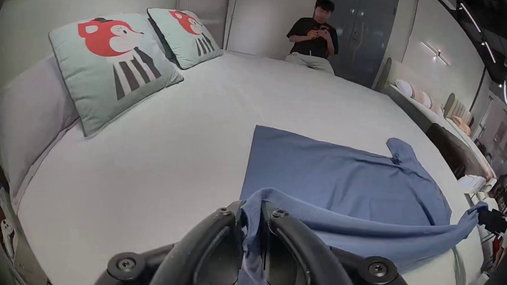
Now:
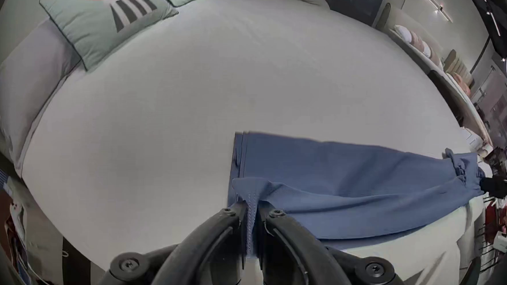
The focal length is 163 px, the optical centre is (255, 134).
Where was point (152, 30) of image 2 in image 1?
[154, 98]
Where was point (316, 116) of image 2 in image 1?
hidden
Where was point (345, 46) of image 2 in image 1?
[348, 131]
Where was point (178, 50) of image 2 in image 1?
[175, 144]
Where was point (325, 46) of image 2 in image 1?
[328, 138]
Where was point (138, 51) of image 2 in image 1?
[136, 131]
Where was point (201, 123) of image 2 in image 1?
hidden
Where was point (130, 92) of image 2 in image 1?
[124, 190]
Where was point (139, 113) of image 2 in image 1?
[133, 222]
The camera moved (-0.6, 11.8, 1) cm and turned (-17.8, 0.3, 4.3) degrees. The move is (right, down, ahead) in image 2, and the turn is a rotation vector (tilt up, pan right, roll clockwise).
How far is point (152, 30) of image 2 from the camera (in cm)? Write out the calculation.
In image 1: (154, 98)
Lens distortion: too large to triangulate
Depth ≈ 38.0 cm
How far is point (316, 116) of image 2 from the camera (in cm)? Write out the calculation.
In image 1: hidden, so can't triangulate
Depth ≈ 23.5 cm
